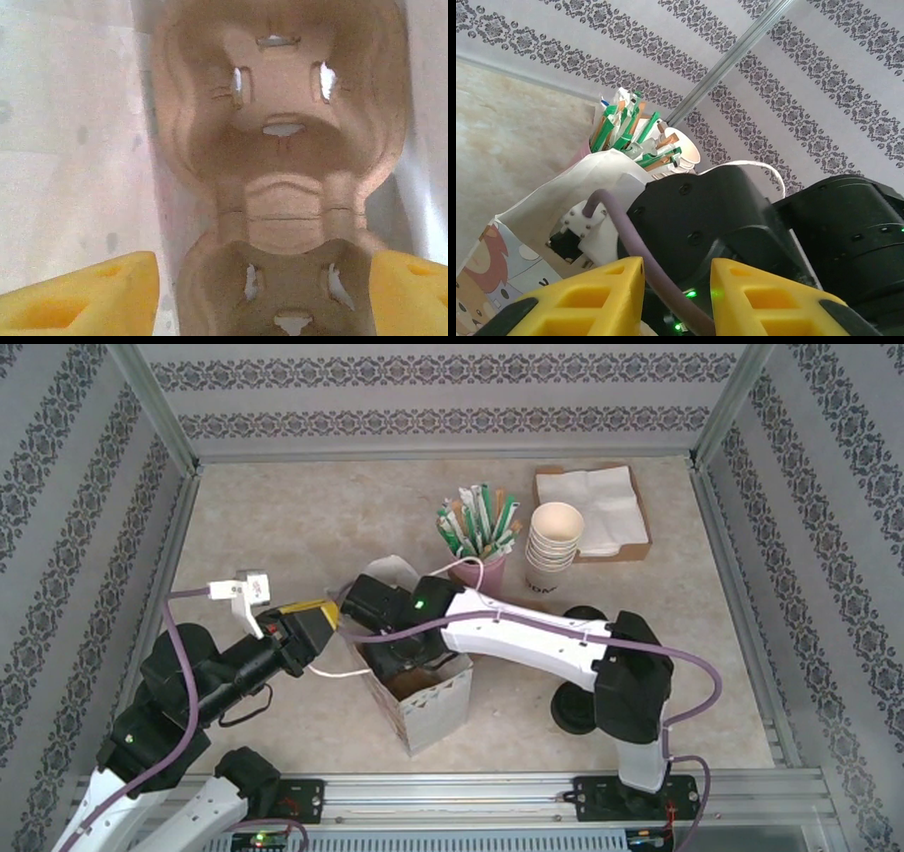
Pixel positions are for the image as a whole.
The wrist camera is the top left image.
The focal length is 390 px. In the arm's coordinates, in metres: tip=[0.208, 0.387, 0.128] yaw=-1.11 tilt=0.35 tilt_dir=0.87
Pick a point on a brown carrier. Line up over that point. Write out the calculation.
Brown carrier: pixel (282, 131)
Going straight down, the gripper lands at: (287, 186)
Gap right in the image ≈ -0.005 m
Gap up in the image ≈ 0.018 m
Image right, in the arm's axes = (cos(yaw), sin(yaw)) = (cos(-1.11), sin(-1.11)) = (0.445, -0.896)
Image up, in the arm's axes = (-sin(yaw), cos(yaw)) = (0.896, 0.445)
Move = gap right × image right + gap up × image up = -0.005 × (0.445, -0.896) + 0.018 × (0.896, 0.445) = (0.014, 0.012) m
New position = tip + move = (0.208, 0.387) + (0.014, 0.012) = (0.222, 0.399) m
Length of the move = √(0.014² + 0.012²) = 0.018 m
Lined up before moving (within 0.02 m)? 0.018 < 0.02, so yes
